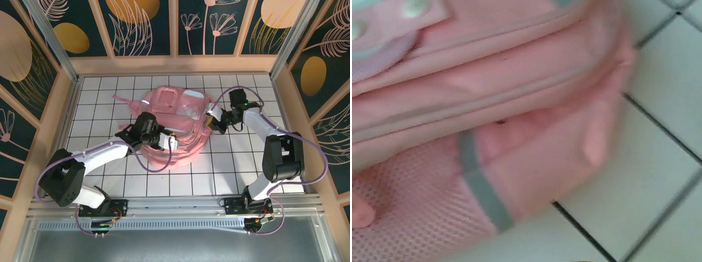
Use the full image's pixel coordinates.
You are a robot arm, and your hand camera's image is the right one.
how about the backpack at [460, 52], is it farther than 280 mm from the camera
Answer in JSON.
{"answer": false}
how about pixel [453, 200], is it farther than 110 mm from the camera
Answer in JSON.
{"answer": true}
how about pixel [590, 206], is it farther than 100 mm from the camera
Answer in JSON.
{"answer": true}
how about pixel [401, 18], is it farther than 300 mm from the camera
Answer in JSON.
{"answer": false}
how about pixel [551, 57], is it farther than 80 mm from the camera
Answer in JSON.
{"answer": true}
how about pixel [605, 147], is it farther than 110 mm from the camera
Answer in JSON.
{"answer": true}
